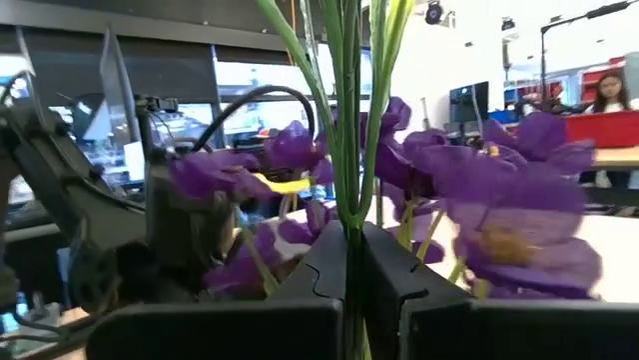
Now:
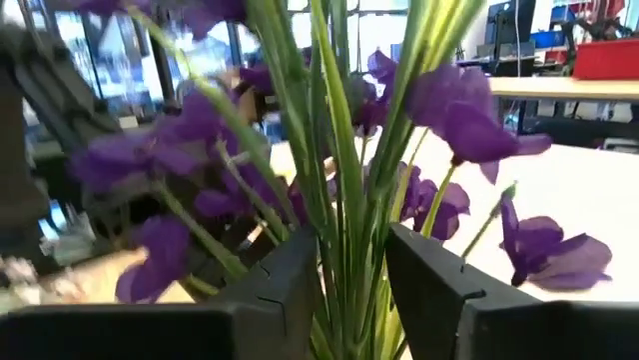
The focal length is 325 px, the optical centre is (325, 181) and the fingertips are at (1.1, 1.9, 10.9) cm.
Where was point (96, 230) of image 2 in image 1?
[78, 296]
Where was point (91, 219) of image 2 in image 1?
[67, 296]
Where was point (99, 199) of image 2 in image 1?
[85, 260]
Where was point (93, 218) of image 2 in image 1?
[78, 285]
